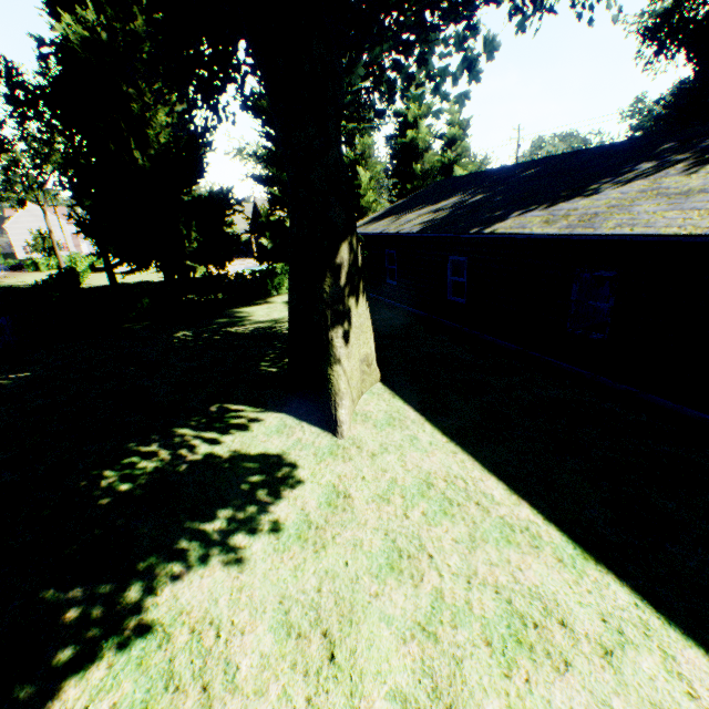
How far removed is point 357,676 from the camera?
3.51 m

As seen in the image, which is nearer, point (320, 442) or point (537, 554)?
point (537, 554)

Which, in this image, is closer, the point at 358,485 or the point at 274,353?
the point at 358,485

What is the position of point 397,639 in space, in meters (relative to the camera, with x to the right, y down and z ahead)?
(0.45, 3.04, 3.78)

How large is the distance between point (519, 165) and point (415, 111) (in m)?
14.9

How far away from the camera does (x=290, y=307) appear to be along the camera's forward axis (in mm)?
8594

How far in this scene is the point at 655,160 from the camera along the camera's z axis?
8.79m

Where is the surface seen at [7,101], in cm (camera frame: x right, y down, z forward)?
(-2155, -1571, 2200)

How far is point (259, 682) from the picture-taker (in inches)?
139

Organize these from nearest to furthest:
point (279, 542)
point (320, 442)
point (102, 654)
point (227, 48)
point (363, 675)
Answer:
point (363, 675), point (102, 654), point (279, 542), point (320, 442), point (227, 48)

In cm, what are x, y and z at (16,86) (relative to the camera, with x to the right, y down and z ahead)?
(-2121, -1677, 2222)

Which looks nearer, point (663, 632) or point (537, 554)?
point (663, 632)

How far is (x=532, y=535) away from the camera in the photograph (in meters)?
4.83

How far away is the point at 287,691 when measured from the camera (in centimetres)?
343

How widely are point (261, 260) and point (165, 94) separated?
1493cm

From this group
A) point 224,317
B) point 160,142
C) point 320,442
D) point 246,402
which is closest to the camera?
point 320,442

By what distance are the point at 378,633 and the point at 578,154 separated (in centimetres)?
1516

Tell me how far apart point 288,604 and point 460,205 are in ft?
42.7

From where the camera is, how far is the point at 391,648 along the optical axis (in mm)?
3707

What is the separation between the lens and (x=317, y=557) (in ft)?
15.7

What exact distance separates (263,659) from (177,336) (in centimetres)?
1427

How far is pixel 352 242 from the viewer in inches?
309

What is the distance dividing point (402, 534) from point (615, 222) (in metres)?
6.86
